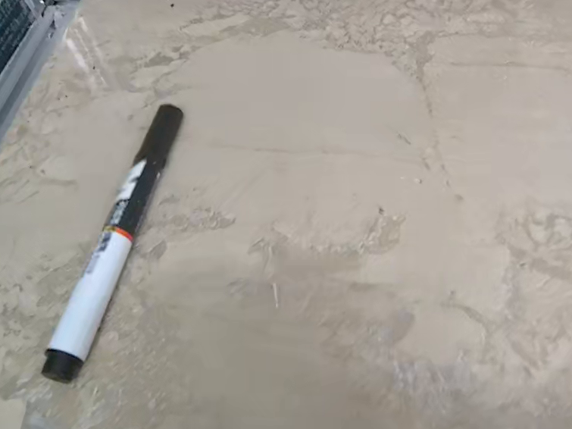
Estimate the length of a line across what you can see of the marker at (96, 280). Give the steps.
Physical size ≈ 14.5 cm
Edges: (54, 380), (172, 105)
Size in the image = √((172 - 54)² + (380 - 105)²) = 299 px
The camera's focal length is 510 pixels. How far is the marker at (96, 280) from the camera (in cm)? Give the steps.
Distance = focal length × physical size / size in the image = 510 × 14.5 / 299 = 24.7 cm
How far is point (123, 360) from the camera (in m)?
0.223
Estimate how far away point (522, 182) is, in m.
0.248
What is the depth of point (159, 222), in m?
0.262
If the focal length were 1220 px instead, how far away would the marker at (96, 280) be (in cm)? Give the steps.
Distance = focal length × physical size / size in the image = 1220 × 14.5 / 299 = 59.2 cm
